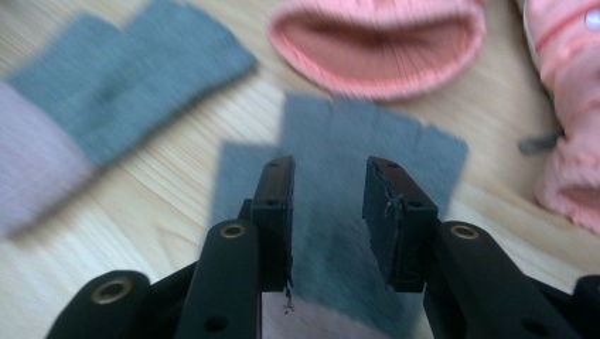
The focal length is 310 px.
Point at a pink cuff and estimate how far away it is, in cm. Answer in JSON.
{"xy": [382, 50], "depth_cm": 15.1}
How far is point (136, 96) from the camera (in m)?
0.162
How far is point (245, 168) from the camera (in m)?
0.156
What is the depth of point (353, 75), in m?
0.162
